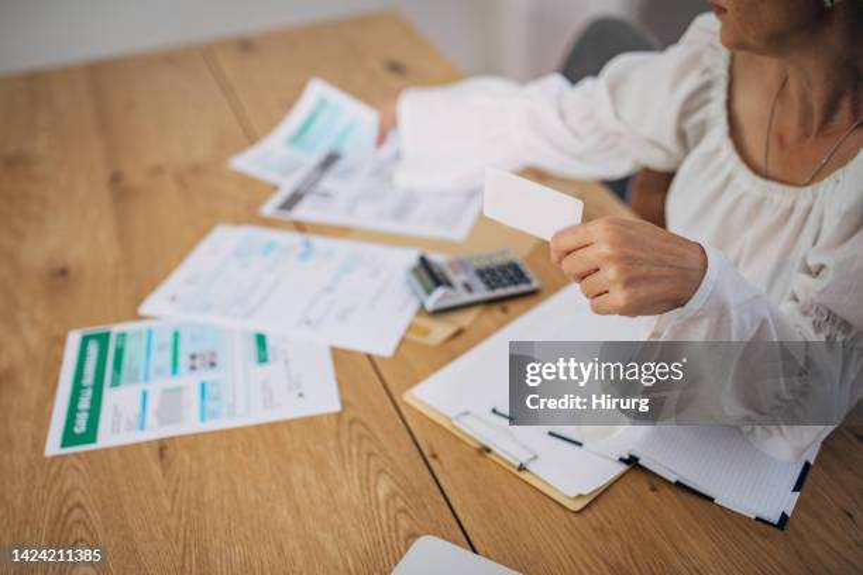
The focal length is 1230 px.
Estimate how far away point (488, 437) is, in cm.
111.6
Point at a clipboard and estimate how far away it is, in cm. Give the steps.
Location: (501, 453)
Edge pixels: (402, 396), (591, 501)
Span in pixels = √((591 − 402)² + (501 − 396)²) = 216 px
Actual span ≈ 19.4 cm
Distance = focal length × actual span ÷ span in pixels = 1230 × 19.4 ÷ 216 = 110.5 cm
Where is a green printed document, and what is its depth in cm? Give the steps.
Location: (181, 384)
Edge pixels: (57, 392), (333, 369)
Span in pixels = √((333 − 57)² + (392 − 369)²) = 277 px
Actual span ≈ 26.9 cm
Distance = focal length × actual span ÷ span in pixels = 1230 × 26.9 ÷ 277 = 119.4 cm
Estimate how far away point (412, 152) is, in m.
1.524
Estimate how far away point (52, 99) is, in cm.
180.2
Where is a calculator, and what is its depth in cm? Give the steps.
Location: (470, 279)
Edge pixels: (409, 283), (533, 275)
Span in pixels = √((533 − 409)² + (283 − 275)²) = 124 px
Actual span ≈ 13.1 cm
Distance = focal length × actual span ÷ span in pixels = 1230 × 13.1 ÷ 124 = 129.9 cm
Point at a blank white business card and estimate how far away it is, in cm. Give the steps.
Location: (528, 205)
Edge pixels: (485, 190), (580, 221)
Span in pixels = √((580 − 485)² + (221 − 190)²) = 100 px
Actual span ≈ 8.6 cm
Distance = focal length × actual span ÷ span in pixels = 1230 × 8.6 ÷ 100 = 105.8 cm
